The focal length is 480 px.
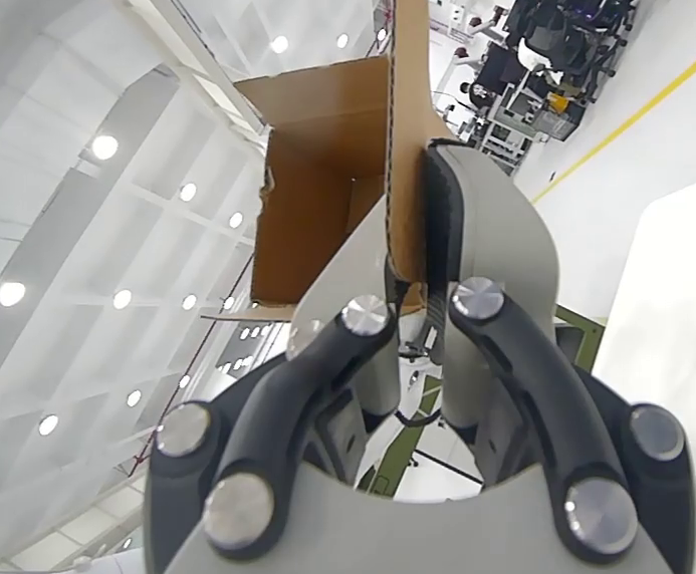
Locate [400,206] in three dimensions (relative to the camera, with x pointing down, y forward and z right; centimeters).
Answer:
(-1.7, 10.4, 1.0)

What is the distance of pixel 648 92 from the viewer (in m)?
2.769

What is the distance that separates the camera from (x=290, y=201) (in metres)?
0.232

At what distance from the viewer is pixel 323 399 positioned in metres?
0.083

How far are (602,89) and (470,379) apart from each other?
4918 millimetres

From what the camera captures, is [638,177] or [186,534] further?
[638,177]

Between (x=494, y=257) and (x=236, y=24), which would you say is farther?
(x=236, y=24)

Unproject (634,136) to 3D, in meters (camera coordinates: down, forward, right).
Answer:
(-0.946, 2.787, 1.850)

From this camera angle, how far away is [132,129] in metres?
4.806

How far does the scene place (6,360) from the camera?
16.052ft

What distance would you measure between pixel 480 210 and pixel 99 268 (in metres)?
5.866

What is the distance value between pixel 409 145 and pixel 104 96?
506.2 cm

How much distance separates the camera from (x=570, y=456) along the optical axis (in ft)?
0.215

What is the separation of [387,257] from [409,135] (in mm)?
29

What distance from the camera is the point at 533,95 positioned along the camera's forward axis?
14.379 feet

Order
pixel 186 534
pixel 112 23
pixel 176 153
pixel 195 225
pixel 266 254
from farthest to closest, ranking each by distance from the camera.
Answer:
pixel 195 225 > pixel 176 153 > pixel 112 23 > pixel 266 254 > pixel 186 534

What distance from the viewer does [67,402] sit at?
593.6cm

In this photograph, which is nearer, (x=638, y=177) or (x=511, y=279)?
(x=511, y=279)

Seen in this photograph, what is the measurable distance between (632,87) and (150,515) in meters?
4.051

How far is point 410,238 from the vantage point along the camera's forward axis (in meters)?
0.109

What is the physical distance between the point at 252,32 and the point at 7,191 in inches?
109.73

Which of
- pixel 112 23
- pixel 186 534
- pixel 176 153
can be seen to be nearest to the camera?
pixel 186 534

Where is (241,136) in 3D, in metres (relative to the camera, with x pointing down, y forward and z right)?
(-1.899, 6.223, -1.417)
